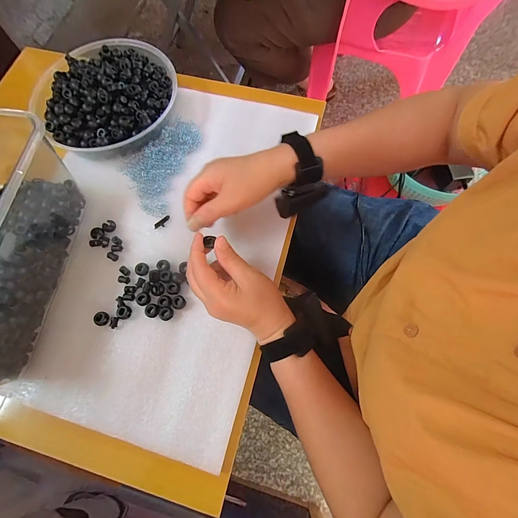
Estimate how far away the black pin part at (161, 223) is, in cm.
42.6
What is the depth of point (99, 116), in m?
0.443
